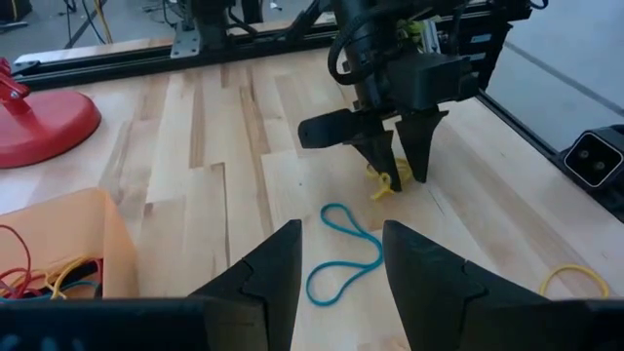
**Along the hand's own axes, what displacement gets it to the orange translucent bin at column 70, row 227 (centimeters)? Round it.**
22 cm to the left, then 8 cm down, then 14 cm forward

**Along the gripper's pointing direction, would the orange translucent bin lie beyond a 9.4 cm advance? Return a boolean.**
true

